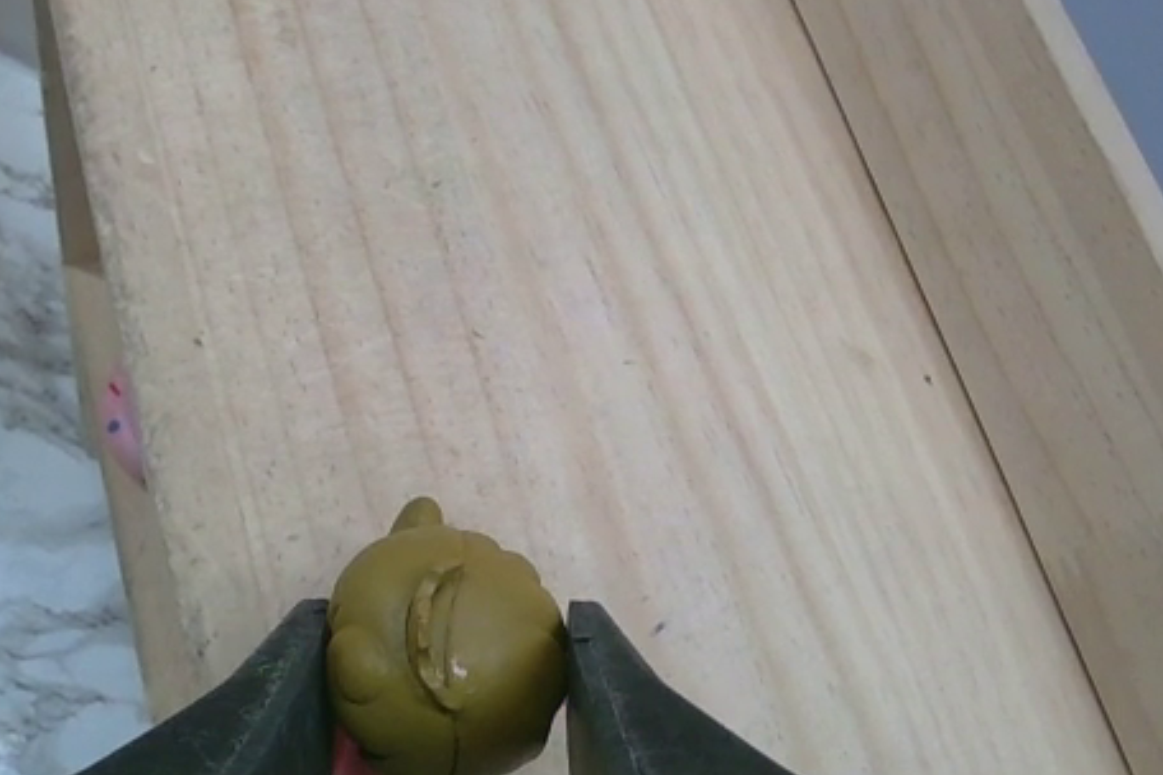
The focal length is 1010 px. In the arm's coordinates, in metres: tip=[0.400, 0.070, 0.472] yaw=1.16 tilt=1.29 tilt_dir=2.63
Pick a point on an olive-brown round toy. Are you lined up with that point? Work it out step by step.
Olive-brown round toy: pixel (447, 669)
Spot straight below the gripper: (455, 622)
Gap right in the picture ≈ -0.006 m
Gap up in the picture ≈ -0.011 m
Picture right, in the arm's axes = (cos(yaw), sin(yaw)) = (cos(1.16), sin(1.16)) = (0.399, 0.917)
Picture up, in the arm's axes = (-sin(yaw), cos(yaw)) = (-0.917, 0.399)
Move = gap right × picture right + gap up × picture up = -0.006 × (0.399, 0.917) + (-0.011) × (-0.917, 0.399) = (0.008, -0.010) m
Target = tip + move = (0.400, 0.070) + (0.008, -0.010) = (0.408, 0.060) m
Distance to move = √(0.008² + (-0.010)²) = 0.013 m
Lined up (within 0.02 m)? 0.013 < 0.02, so yes
